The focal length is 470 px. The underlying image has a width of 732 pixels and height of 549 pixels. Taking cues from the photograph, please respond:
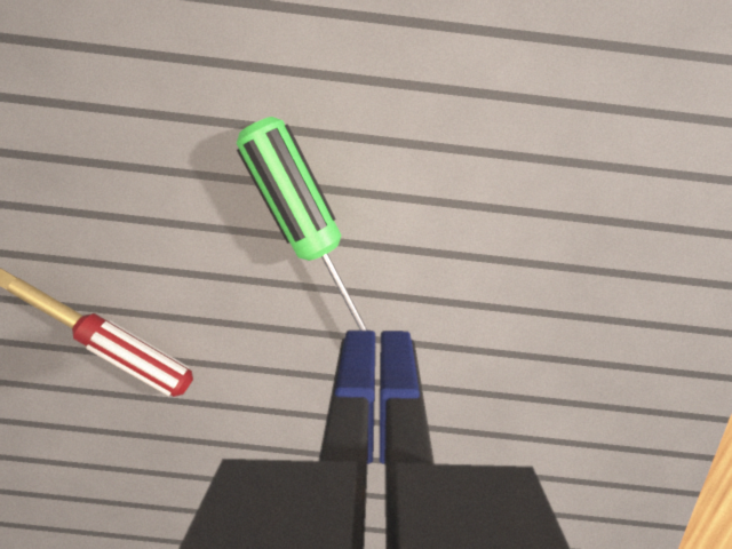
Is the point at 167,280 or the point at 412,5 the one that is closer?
the point at 412,5

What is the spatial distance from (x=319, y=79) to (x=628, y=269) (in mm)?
155

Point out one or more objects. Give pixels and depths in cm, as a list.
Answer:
- screwdriver [293,195]: 17.9 cm

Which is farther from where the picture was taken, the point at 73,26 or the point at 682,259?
the point at 682,259

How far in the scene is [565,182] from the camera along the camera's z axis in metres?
0.196

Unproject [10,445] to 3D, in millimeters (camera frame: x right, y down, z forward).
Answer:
(-182, 88, 240)

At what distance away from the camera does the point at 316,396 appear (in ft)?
0.748

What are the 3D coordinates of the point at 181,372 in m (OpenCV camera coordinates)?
(-0.085, 0.045, 0.214)

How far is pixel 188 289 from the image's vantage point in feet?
0.699

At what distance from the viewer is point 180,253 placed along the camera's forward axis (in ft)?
0.682

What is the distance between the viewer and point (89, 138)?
194 millimetres

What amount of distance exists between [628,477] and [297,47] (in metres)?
0.256

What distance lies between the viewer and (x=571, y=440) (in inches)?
9.16

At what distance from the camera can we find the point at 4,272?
20.4 cm

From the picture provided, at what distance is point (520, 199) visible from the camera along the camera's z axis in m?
0.198

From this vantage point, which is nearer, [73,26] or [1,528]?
[73,26]

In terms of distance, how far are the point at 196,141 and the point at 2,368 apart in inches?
5.91

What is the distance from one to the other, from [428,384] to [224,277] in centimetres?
10.8
